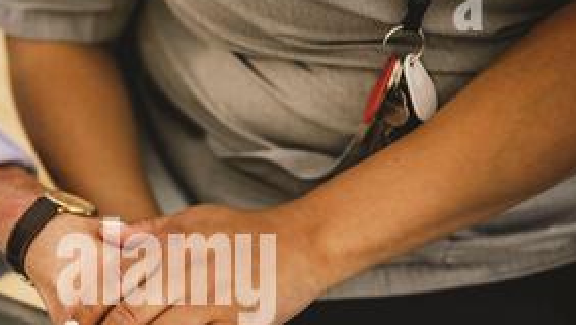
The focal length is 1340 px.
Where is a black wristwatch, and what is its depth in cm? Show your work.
Position in the image: (39, 222)
Opposite edges: (7, 256), (76, 196)
Span in the image = sqrt((76 - 7)^2 + (256 - 196)^2) = 91 px
Actual span: about 6.5 cm
Distance = focal length * actual span / span in the image = 1340 * 6.5 / 91 = 95.7 cm
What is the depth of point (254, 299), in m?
0.890
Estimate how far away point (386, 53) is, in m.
0.918
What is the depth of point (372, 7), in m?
0.891
